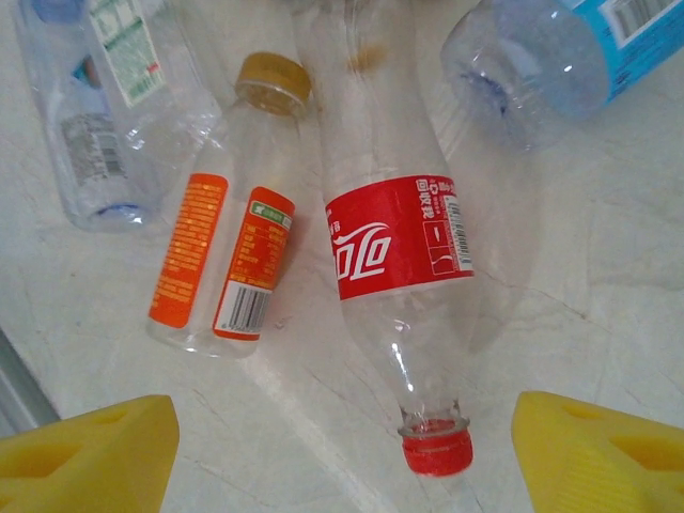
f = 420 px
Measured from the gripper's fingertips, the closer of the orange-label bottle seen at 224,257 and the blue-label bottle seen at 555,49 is the orange-label bottle.
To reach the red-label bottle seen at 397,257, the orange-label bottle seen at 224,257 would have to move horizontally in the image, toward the right.
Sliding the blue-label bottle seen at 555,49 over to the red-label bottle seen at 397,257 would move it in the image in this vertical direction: down.
